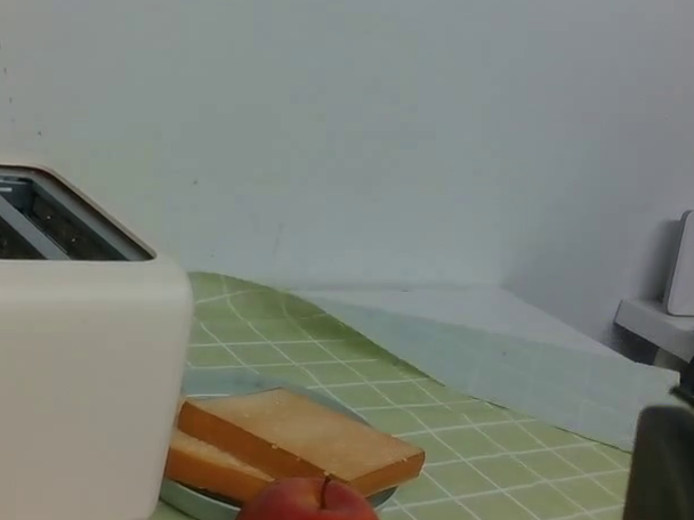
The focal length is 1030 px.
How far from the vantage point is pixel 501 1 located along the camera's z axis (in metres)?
1.036

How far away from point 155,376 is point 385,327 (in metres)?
0.506

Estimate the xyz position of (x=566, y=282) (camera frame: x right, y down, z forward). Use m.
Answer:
(0.271, 0.027, 1.284)

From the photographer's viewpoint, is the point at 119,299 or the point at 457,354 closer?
the point at 119,299

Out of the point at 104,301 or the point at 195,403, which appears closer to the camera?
the point at 104,301

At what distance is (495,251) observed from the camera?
118.5 cm

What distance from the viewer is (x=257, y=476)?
57.9 centimetres

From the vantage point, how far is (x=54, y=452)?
0.463 meters

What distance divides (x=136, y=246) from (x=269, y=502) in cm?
14.1

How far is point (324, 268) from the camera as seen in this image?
1.039 meters

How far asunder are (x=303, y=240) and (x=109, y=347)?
0.553m

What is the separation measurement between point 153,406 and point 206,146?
1.465 feet

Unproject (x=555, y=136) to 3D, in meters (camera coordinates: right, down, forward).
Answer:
(0.234, -0.140, 1.164)

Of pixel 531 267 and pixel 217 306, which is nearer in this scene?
pixel 217 306

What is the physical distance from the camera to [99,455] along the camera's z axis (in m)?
0.481

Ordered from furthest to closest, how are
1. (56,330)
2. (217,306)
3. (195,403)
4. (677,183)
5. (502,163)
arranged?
(677,183) > (502,163) > (217,306) > (195,403) > (56,330)

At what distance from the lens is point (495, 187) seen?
1.141 meters

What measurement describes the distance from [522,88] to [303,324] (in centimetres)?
37.6

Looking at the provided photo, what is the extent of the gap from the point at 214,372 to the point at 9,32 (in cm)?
29.7

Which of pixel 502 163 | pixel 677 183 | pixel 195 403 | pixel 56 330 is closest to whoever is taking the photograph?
pixel 56 330

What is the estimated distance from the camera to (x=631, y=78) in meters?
1.200

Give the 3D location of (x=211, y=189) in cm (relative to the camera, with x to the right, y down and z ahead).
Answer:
(-12.2, -6.3, 92.2)

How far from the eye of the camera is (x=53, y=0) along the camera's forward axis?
0.771 metres
